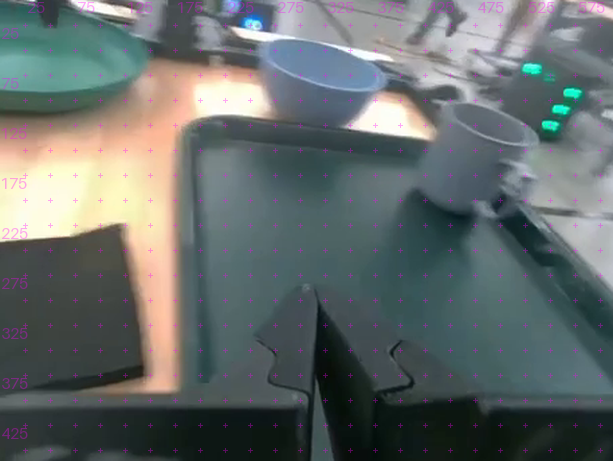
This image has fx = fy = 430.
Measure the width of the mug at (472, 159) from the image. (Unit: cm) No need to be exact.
Edge to edge, the mug at (472, 159) spans 10 cm.
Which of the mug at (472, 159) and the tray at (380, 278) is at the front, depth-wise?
Of the mug at (472, 159) and the tray at (380, 278), the lower depth value goes to the tray.
